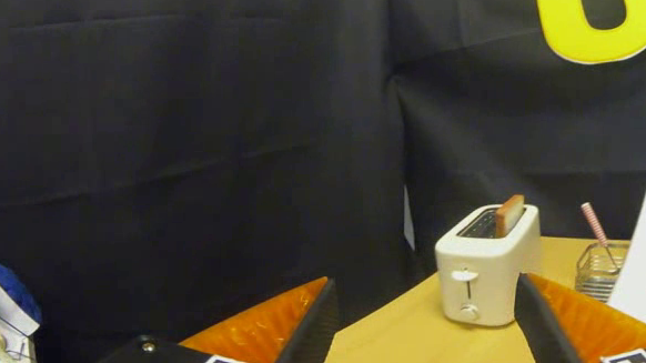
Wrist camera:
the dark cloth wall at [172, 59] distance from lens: 27 in
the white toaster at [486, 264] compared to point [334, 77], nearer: The white toaster at [486, 264]
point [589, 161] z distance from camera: 24 in
